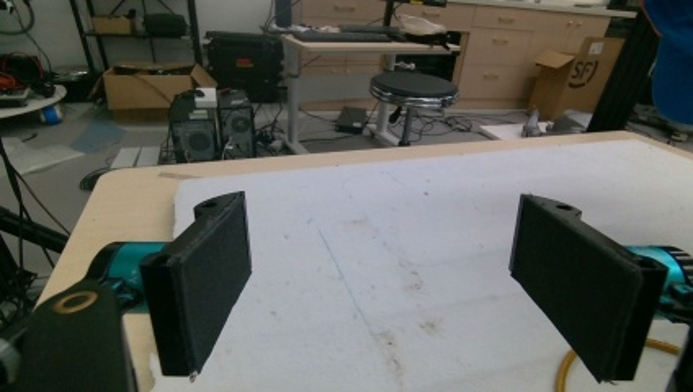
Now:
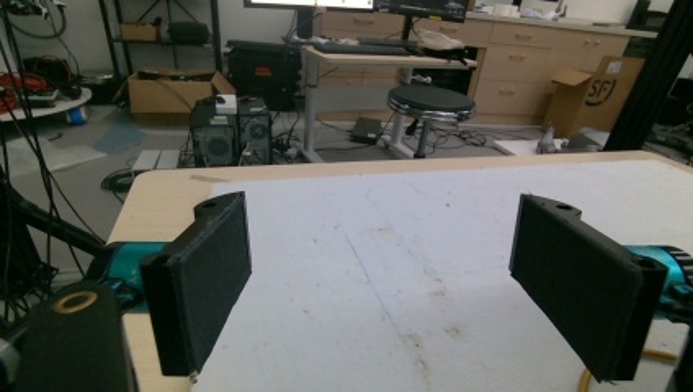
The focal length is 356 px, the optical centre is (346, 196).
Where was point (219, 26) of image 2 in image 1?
[197, 17]
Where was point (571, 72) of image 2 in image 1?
[554, 55]
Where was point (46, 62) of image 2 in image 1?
[15, 60]
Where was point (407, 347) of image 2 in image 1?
[380, 346]
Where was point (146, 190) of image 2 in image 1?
[109, 190]
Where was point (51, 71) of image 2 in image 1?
[21, 68]
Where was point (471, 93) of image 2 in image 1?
[456, 79]
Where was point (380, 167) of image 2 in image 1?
[357, 157]
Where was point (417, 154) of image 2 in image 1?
[402, 142]
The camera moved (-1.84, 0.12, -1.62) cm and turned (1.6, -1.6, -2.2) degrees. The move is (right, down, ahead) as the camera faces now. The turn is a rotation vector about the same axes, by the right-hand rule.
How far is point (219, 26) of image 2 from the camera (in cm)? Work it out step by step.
Same point in image 1: (197, 17)
Lens distortion: small
With the camera's turn undone = (197, 17) rotated by (-1.6, 1.6, 2.2) degrees = (217, 26)
Shift in x = 217 - 219 = -2 px, too small to triangulate
Estimated depth ≈ 284.7 cm
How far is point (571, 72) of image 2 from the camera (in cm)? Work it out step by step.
Same point in image 1: (554, 55)
Lens distortion: small
With the camera's turn undone = (554, 55) rotated by (-1.6, 1.6, 2.2) degrees = (570, 72)
Shift in x = 570 - 571 = -1 px, too small to triangulate
Estimated depth ≈ 281.4 cm
